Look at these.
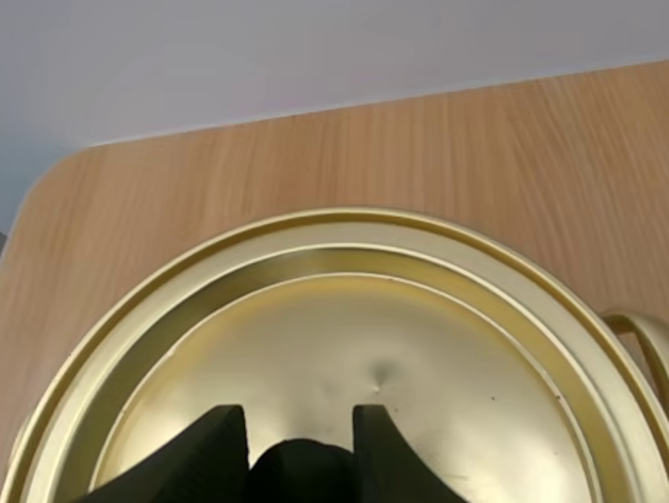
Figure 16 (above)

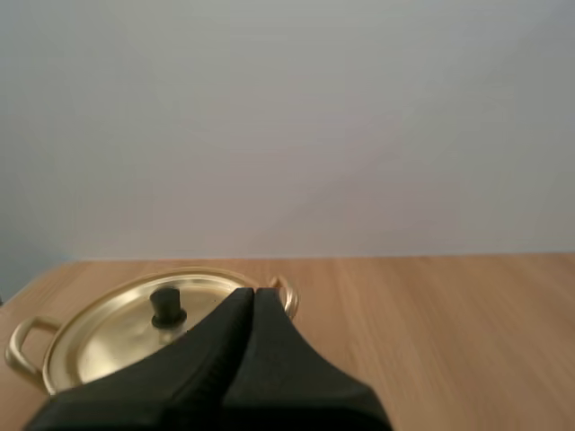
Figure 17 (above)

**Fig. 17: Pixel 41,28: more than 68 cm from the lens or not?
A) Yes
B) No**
B

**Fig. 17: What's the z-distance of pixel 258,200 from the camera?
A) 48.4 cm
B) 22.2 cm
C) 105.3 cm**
A

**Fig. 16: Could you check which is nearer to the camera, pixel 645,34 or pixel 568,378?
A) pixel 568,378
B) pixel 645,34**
A

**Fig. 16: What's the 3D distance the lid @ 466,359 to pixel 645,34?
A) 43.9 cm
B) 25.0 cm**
B

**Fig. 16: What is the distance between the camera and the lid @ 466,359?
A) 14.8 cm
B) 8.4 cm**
A

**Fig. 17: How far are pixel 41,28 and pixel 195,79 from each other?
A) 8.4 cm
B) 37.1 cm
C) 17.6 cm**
C

